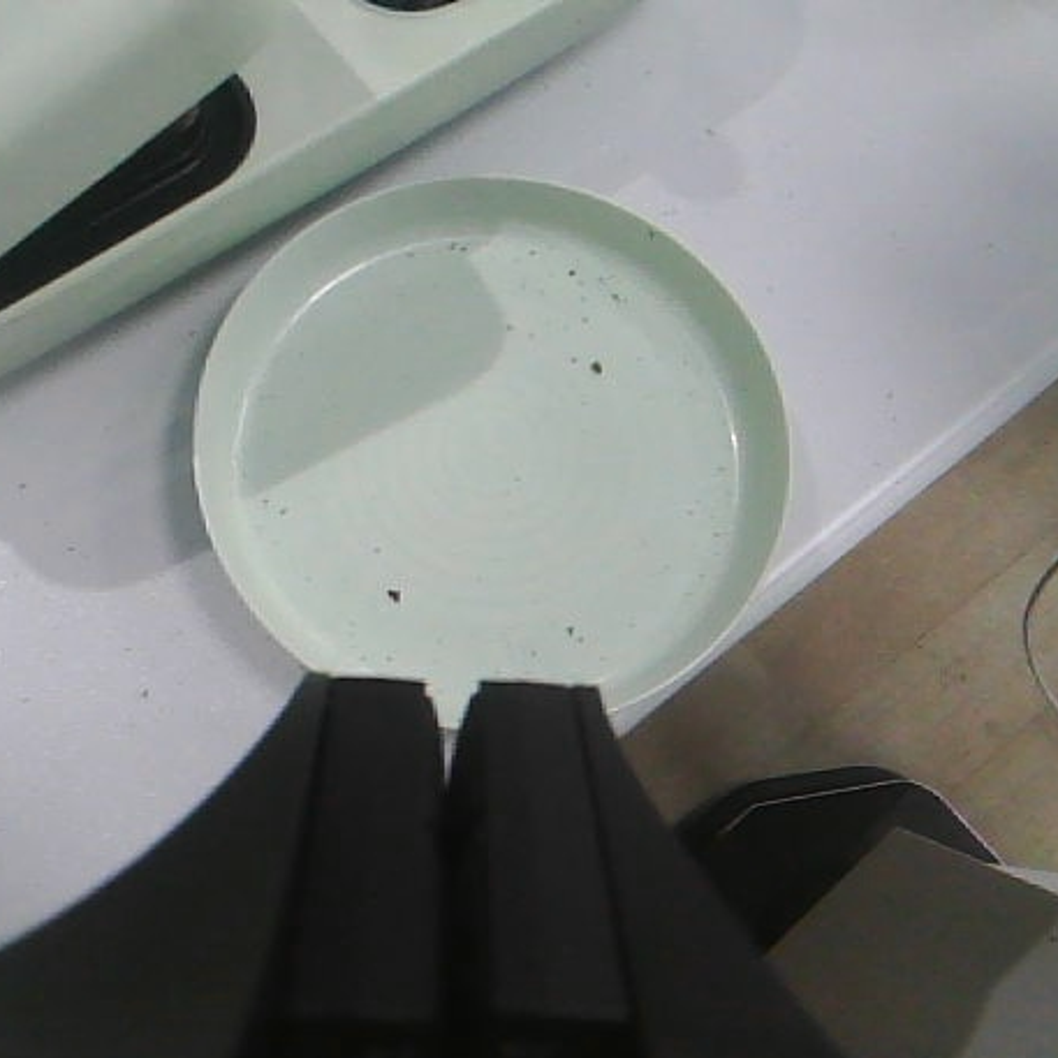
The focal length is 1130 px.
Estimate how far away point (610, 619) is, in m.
0.348
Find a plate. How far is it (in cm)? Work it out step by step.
Pixel: (489, 417)
Edges: (198, 474), (786, 424)
Size in pixels = sqrt((786 - 198)^2 + (474 - 424)^2) = 590 px
Real size: about 18.4 cm
Distance from the camera = focal length * real size / size in pixels = 1130 * 18.4 / 590 = 35.2 cm
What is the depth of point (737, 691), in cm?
116.1
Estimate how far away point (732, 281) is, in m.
0.396
